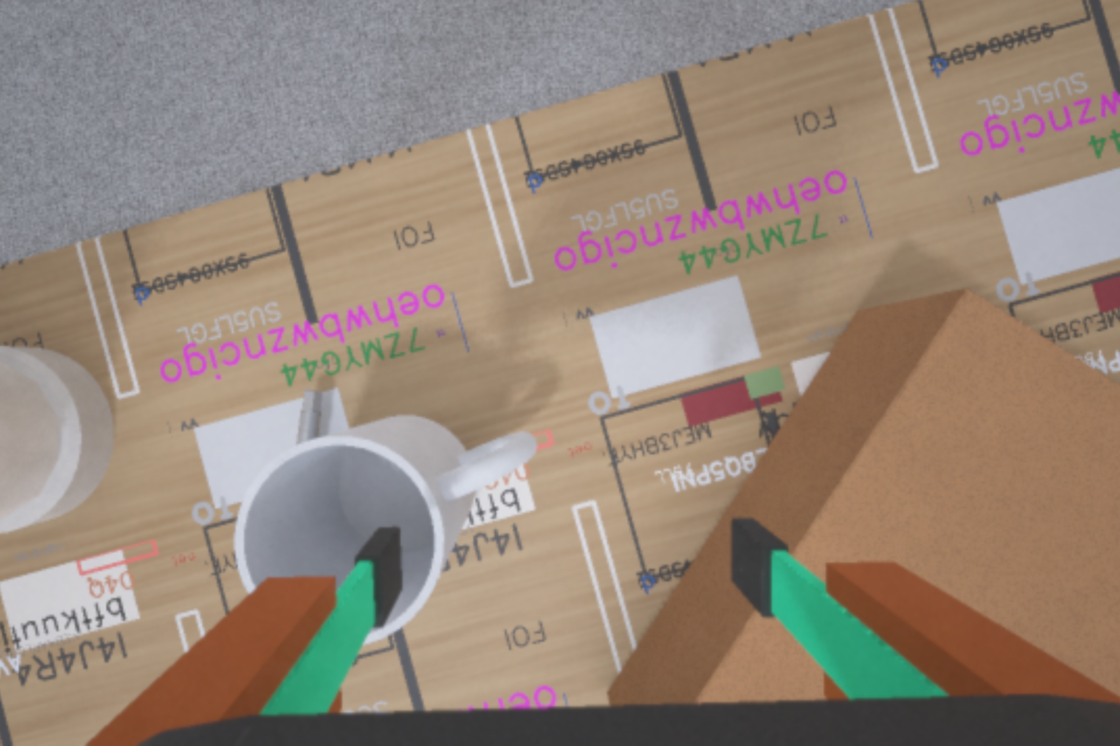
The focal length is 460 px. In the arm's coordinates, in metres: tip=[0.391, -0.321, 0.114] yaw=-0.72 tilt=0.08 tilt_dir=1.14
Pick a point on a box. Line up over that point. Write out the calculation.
Box: at (960, 503)
Where the gripper would land: (552, 472)
Offset right in the picture ≈ 0.147 m
Offset up in the picture ≈ -0.001 m
Picture right, in the arm's axes = (cos(yaw), sin(yaw)) = (cos(-0.72), sin(-0.72)) = (0.752, -0.659)
Picture up, in the arm's axes = (-sin(yaw), cos(yaw)) = (0.659, 0.752)
Move = offset right × picture right + offset up × picture up = 0.147 × (0.752, -0.659) + (-0.001) × (0.659, 0.752) = (0.110, -0.098) m
Goal = tip + move = (0.391, -0.321) + (0.110, -0.098) = (0.501, -0.419) m
Distance to move = √(0.110² + (-0.098)²) = 0.147 m
Already lined up (within 0.02 m)? 0.147 ≥ 0.02, so no
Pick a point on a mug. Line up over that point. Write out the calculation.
Mug: at (363, 496)
Where the gripper would land: (552, 472)
Offset right in the picture ≈ -0.095 m
Offset up in the picture ≈ -0.009 m
Picture right, in the arm's axes = (cos(yaw), sin(yaw)) = (cos(-0.72), sin(-0.72)) = (0.752, -0.659)
Picture up, in the arm's axes = (-sin(yaw), cos(yaw)) = (0.659, 0.752)
Move = offset right × picture right + offset up × picture up = -0.095 × (0.752, -0.659) + (-0.009) × (0.659, 0.752) = (-0.077, 0.056) m
Goal = tip + move = (0.391, -0.321) + (-0.077, 0.056) = (0.314, -0.265) m
Distance to move = √((-0.077)² + 0.056²) = 0.095 m
Already lined up (within 0.02 m)? 0.095 ≥ 0.02, so no
